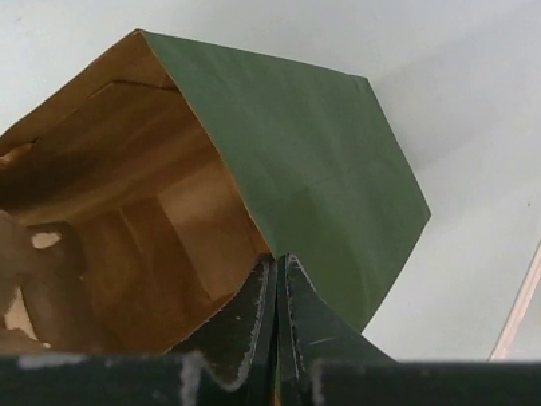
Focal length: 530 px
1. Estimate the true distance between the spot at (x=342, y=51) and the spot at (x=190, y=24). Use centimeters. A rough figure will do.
14 cm.
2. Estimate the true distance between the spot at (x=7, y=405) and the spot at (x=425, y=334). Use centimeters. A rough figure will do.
47 cm.
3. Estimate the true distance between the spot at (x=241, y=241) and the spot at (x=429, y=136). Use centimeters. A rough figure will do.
19 cm.
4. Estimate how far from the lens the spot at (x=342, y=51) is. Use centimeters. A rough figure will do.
46 cm.
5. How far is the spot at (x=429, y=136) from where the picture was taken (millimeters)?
460 mm.
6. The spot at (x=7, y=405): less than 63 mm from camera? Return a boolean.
True
